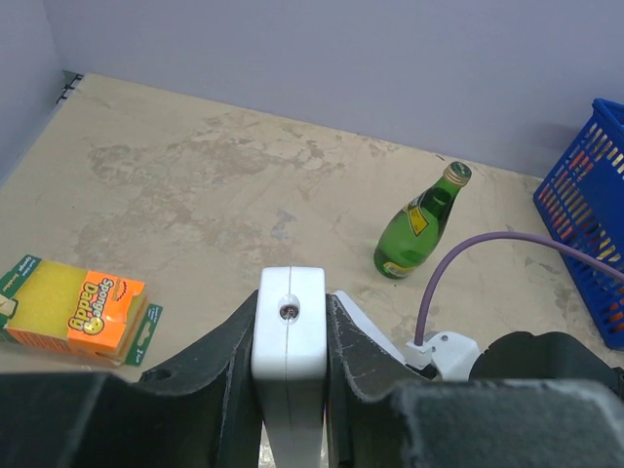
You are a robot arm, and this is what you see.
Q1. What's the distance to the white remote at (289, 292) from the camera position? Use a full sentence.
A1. Along the camera's viewing axis, the white remote at (289, 292) is 10.8 centimeters out.

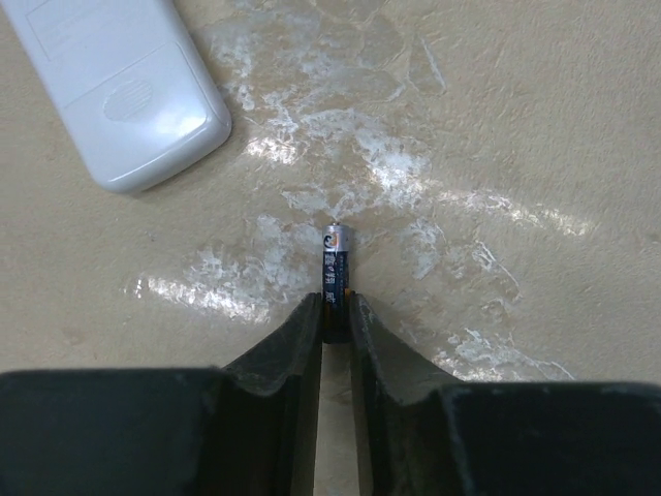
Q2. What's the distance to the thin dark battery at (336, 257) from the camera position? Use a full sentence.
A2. Along the camera's viewing axis, the thin dark battery at (336, 257) is 14.6 centimeters out.

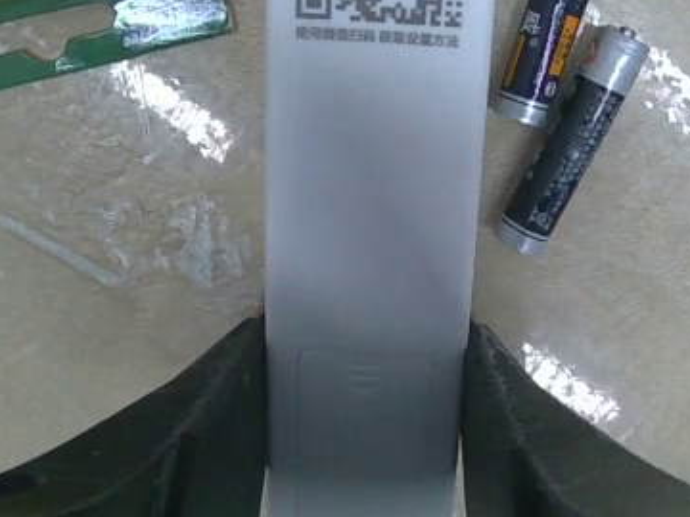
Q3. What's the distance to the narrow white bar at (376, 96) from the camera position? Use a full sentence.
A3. Along the camera's viewing axis, the narrow white bar at (376, 96) is 11.5 centimeters out.

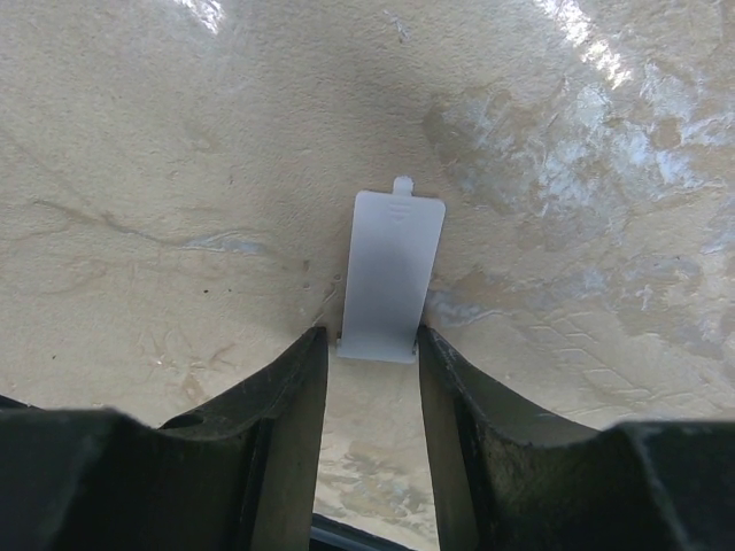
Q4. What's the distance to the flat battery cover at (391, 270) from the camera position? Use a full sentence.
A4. Along the camera's viewing axis, the flat battery cover at (391, 270) is 13.4 centimeters out.

